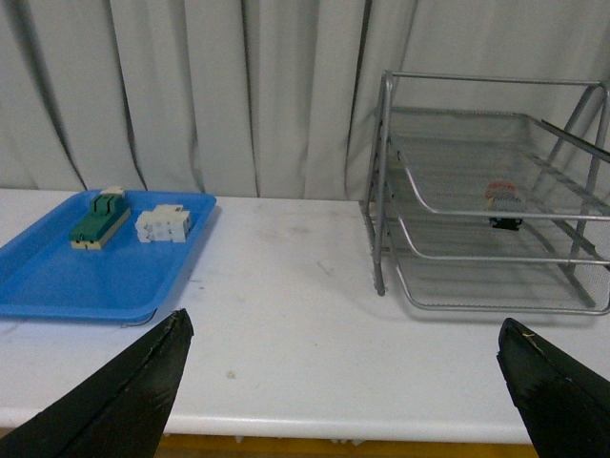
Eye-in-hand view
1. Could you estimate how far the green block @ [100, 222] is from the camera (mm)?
598 millimeters
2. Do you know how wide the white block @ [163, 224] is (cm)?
8.5 centimeters
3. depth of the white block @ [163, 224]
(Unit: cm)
59.5 centimeters
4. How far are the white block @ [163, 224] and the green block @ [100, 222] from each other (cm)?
10.2 centimeters
